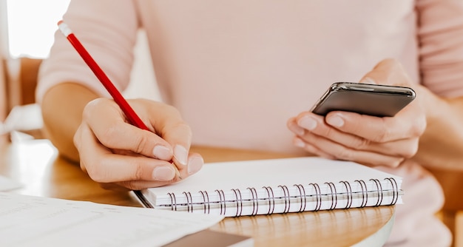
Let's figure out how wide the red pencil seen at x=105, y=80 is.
0.6cm
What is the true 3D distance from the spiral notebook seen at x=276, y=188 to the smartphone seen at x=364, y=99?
14.1cm
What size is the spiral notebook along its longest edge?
20.1cm
